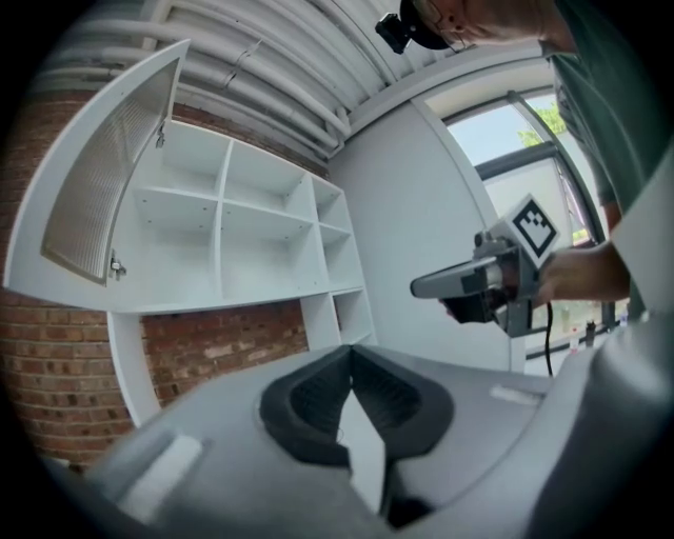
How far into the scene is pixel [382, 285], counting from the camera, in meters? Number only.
1.174
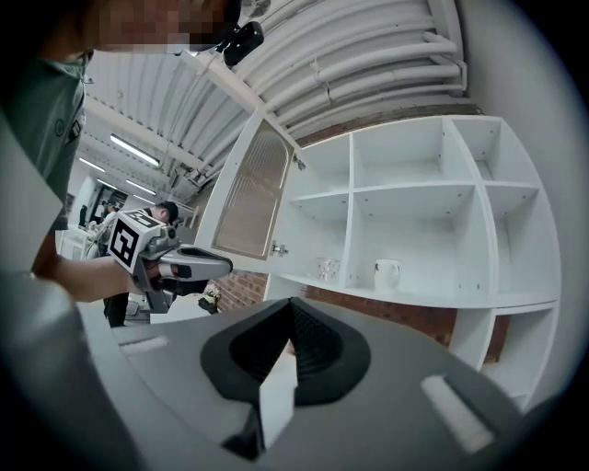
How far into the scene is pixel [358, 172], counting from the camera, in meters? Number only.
0.531
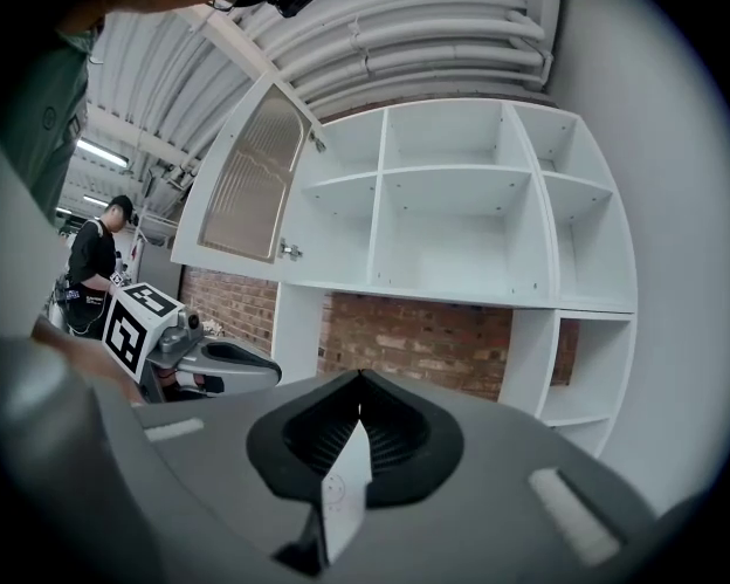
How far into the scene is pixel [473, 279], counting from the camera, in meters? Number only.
0.540
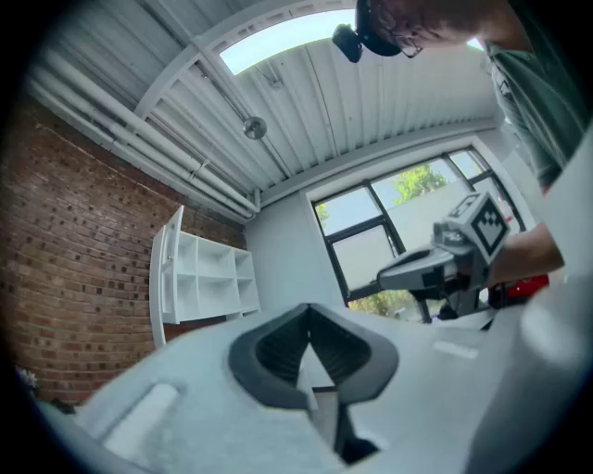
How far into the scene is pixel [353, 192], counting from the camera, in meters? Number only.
2.299
